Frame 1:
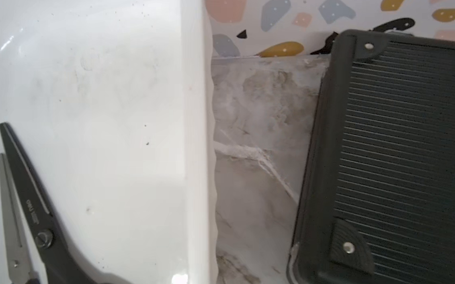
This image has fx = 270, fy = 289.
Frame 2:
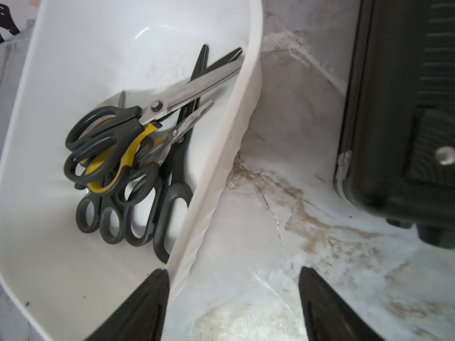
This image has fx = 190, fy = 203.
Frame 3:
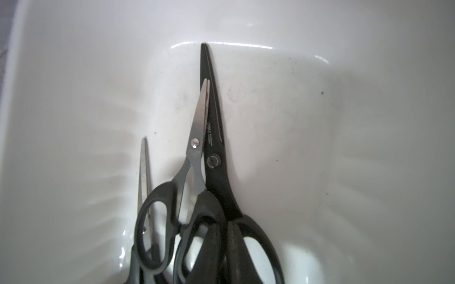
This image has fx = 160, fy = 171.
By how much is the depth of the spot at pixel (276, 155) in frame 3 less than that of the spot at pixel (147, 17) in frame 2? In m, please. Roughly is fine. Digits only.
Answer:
0.07
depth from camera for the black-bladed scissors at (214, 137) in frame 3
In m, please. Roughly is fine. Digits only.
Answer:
0.10
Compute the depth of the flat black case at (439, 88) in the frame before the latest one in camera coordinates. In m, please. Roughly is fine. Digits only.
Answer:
0.07
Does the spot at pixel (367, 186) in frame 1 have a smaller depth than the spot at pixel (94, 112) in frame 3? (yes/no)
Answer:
No
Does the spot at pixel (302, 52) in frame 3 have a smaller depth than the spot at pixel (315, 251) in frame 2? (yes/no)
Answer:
Yes
